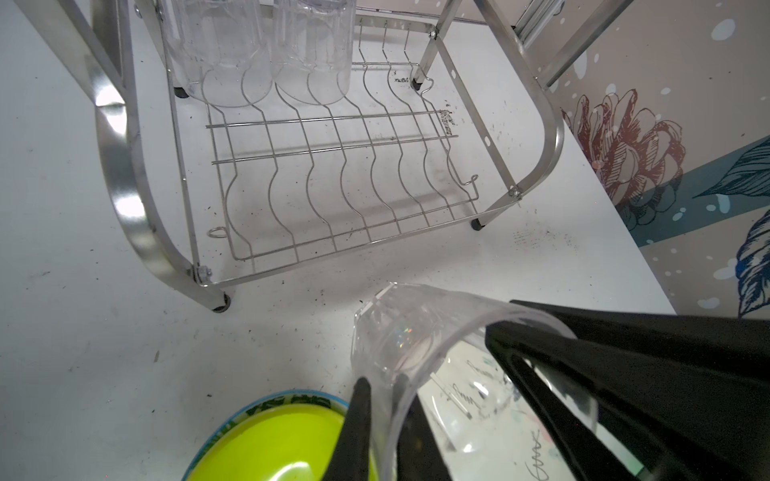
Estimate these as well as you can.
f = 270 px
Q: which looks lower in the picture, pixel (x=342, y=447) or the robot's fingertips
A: pixel (x=342, y=447)
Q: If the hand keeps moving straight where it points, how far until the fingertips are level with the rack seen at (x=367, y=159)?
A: 29.1 centimeters
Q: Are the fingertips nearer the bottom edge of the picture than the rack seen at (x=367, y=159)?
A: yep
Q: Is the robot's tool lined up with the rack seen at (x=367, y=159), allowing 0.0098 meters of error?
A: nope
